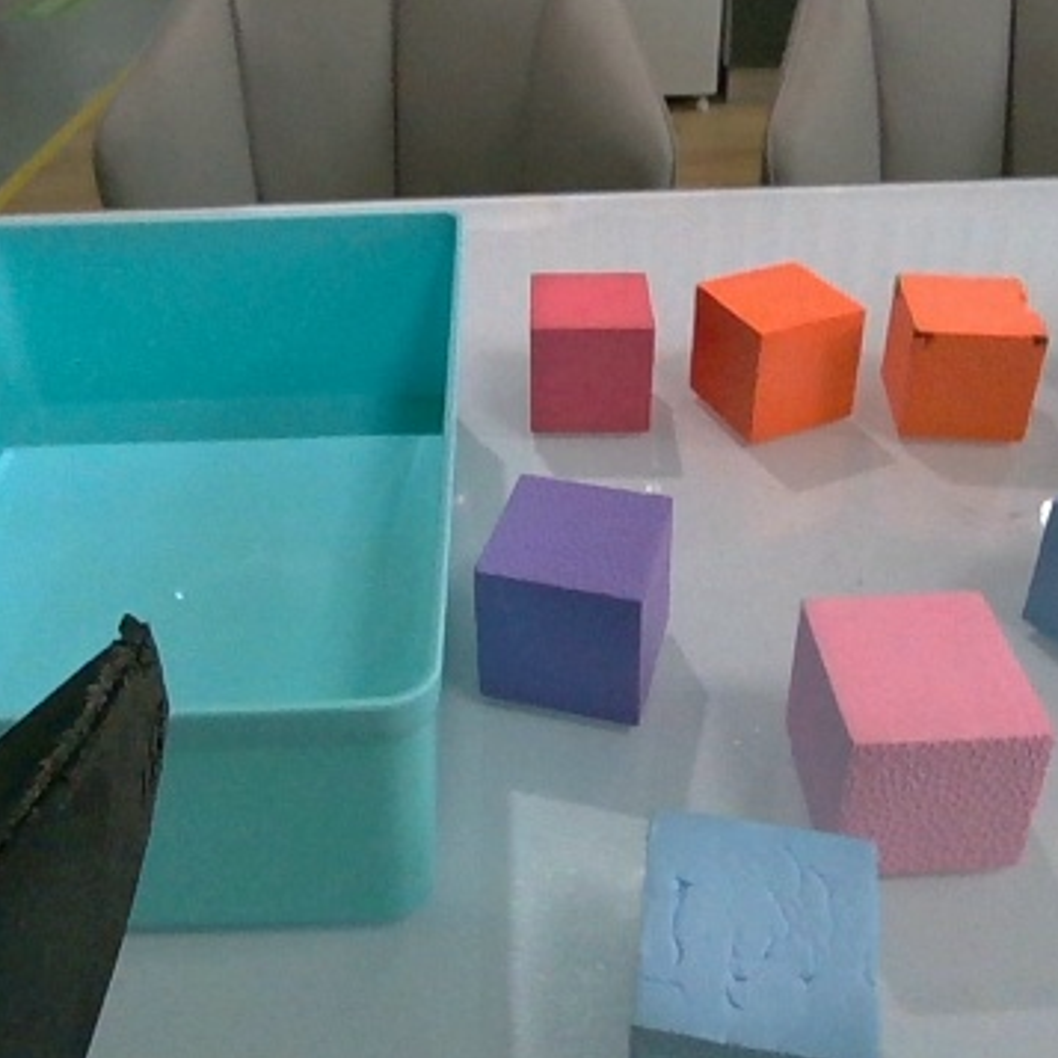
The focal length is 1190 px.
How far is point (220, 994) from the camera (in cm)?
34.3
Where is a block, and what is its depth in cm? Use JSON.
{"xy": [917, 724], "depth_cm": 34.0}
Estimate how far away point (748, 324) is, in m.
0.55
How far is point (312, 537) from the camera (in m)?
0.53
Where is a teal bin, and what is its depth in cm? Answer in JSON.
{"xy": [182, 425], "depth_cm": 60.3}
